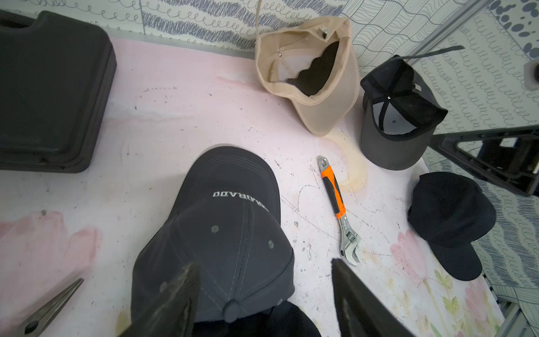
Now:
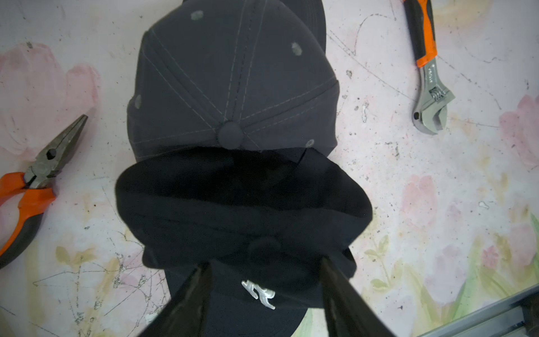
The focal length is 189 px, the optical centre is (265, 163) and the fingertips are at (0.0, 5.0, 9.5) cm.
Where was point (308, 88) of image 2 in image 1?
[278, 267]
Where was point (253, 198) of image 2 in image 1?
out of view
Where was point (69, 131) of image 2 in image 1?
[60, 298]
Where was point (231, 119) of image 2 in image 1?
[232, 298]
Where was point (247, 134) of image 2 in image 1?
[242, 307]
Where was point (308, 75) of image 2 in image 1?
[278, 259]
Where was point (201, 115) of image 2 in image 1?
[213, 298]
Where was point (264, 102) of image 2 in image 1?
[253, 282]
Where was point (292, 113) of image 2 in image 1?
[268, 287]
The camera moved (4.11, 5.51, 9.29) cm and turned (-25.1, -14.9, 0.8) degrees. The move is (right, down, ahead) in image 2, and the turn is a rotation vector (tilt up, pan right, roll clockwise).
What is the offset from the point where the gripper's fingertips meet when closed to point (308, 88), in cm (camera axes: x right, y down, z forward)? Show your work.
Same point in image 1: (278, 267)
Lens distortion: small, but non-square pixels can throw off triangulation
Depth ≈ 12.3 cm
Right of the camera ≈ 2.8 cm
Down from the camera ≈ -4.6 cm
Offset = (right, down, depth) − fingertips = (2.8, -4.6, 12.3) − (0.0, 5.0, 9.5) = (2.8, -9.6, 2.8) cm
Between the fingers? no
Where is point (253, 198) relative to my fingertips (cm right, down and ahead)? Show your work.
Same point in image 1: out of view, so can't triangulate
Depth ≈ 11.7 cm
Right of the camera ≈ -0.8 cm
Down from the camera ≈ 2.0 cm
Offset = (right, down, depth) − fingertips = (-0.8, 2.0, 11.7) − (0.0, 5.0, 9.5) = (-0.8, -3.0, 2.2) cm
Between the fingers? no
